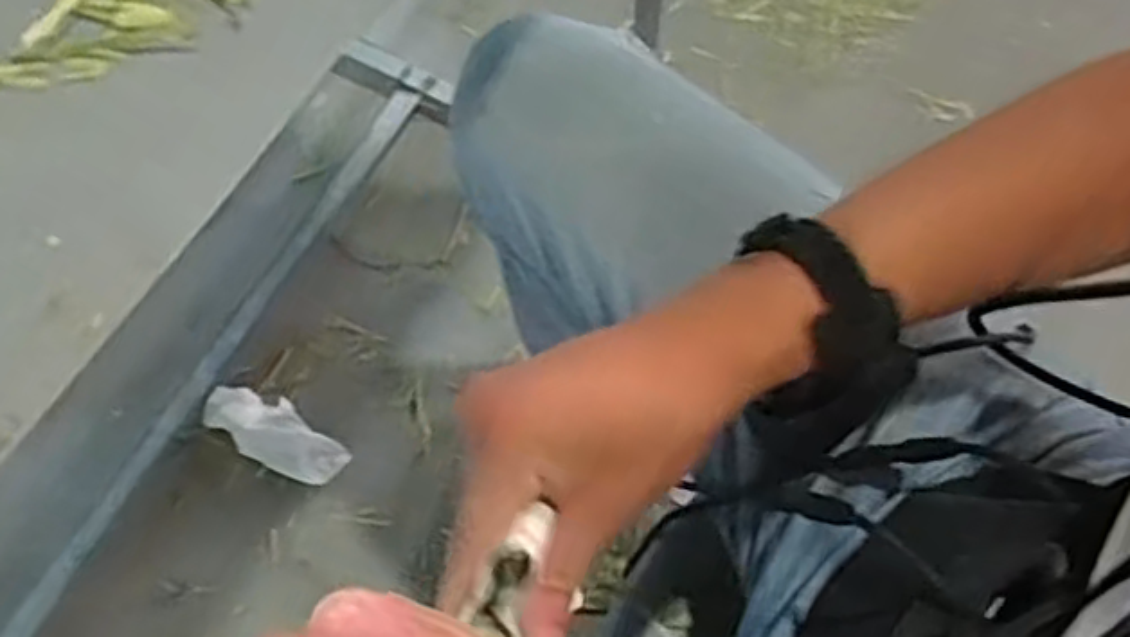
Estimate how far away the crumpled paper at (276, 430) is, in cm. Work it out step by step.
Endpoints: (214, 388), (330, 480)
Actual size ≈ 15.3 cm
Size in pixels = √((330 - 214)² + (480 - 388)²) = 148 px
Focal length ≈ 1100 px
Depth = focal length × actual size / size in pixels = 1100 × 15.3 / 148 = 113.7 cm
